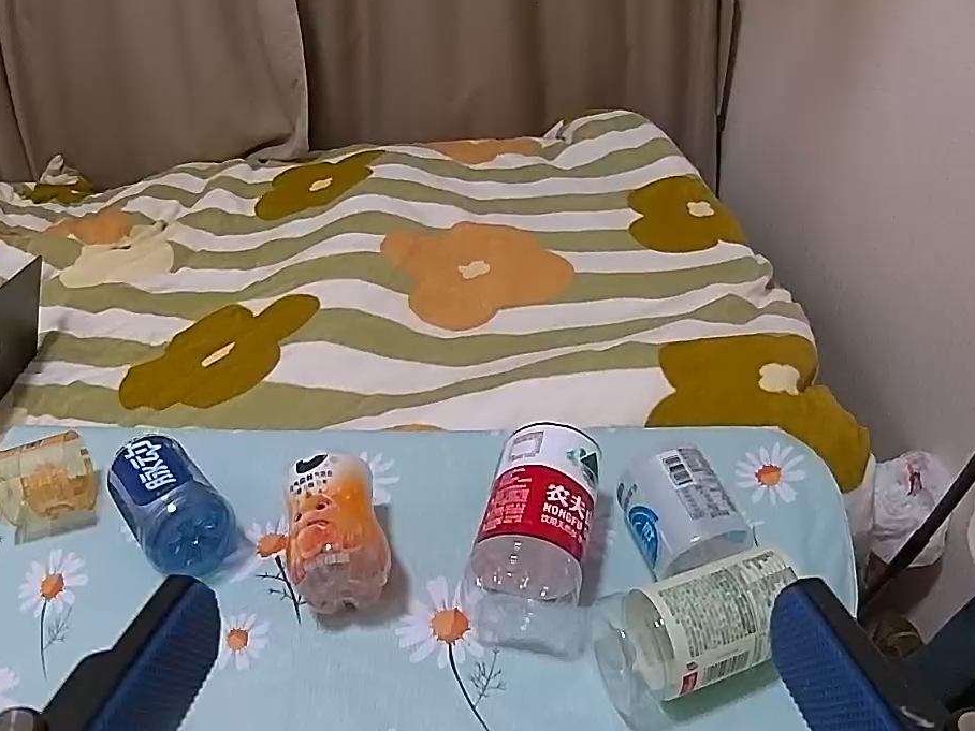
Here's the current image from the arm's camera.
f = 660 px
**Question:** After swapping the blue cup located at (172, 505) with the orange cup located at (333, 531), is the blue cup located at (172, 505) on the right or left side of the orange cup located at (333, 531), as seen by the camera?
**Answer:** right

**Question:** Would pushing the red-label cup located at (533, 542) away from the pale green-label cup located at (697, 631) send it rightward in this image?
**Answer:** no

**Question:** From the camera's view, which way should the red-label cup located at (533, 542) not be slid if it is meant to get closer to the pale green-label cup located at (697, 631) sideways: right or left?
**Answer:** left

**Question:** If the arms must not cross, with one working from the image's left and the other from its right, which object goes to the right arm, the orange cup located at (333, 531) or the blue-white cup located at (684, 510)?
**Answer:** the blue-white cup

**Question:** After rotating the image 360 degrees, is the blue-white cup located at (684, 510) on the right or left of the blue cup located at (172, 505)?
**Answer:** right

